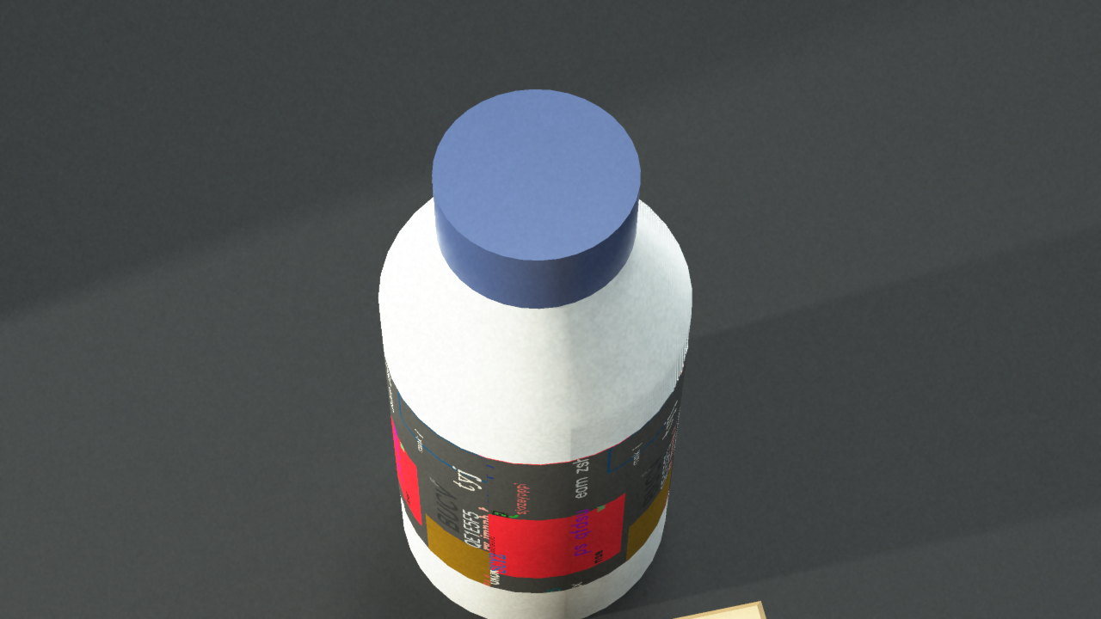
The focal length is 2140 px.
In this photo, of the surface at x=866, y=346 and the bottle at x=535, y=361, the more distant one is the surface at x=866, y=346.
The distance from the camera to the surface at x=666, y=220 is 17.0 inches.
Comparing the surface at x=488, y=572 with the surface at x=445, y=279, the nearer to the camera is the surface at x=445, y=279.
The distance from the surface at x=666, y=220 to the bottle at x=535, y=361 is 4.8 inches.
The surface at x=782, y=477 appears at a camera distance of 15.9 inches.
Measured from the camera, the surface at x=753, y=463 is 15.9 inches away.
